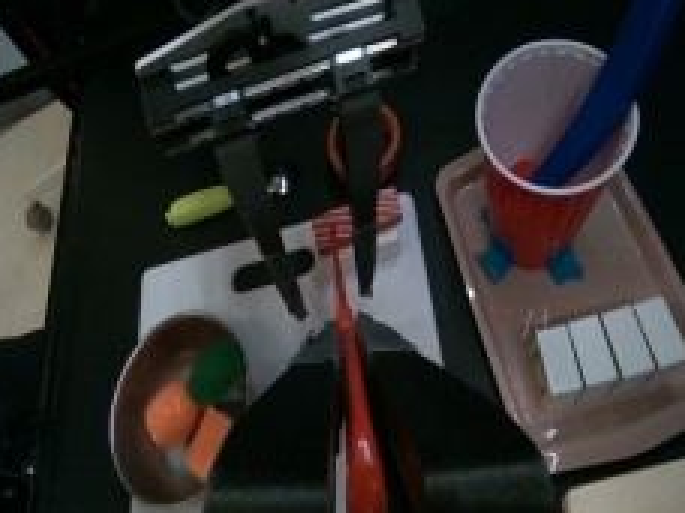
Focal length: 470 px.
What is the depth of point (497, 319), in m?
0.400
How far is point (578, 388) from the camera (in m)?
0.333
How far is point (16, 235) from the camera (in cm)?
162.6
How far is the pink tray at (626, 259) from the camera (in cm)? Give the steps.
True size ≈ 15.8 cm
Edge pixels: (477, 327), (671, 263)
Size in pixels = sqrt((671 - 477)^2 + (327 - 263)^2) = 204 px
Depth = focal length * true size / size in pixels = 470 * 15.8 / 204 = 36.4 cm
